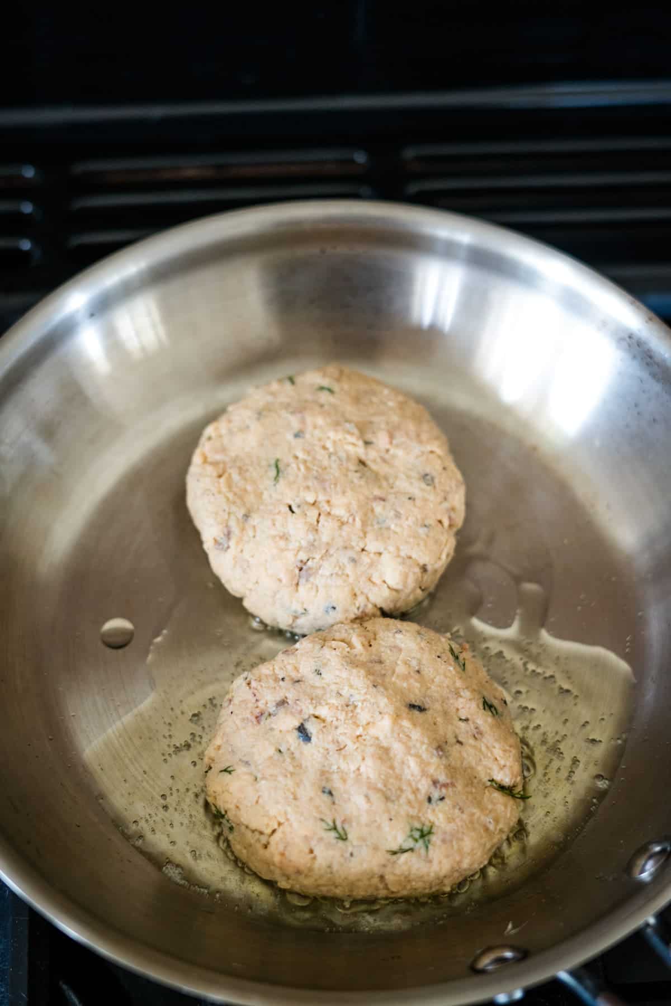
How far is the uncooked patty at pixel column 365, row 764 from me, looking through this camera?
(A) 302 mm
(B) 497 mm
B
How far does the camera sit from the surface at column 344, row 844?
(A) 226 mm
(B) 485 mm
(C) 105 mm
B
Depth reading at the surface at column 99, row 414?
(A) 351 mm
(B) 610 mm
B
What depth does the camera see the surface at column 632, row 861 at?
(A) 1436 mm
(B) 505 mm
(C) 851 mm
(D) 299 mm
B
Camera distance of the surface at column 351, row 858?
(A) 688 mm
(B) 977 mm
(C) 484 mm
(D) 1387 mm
C
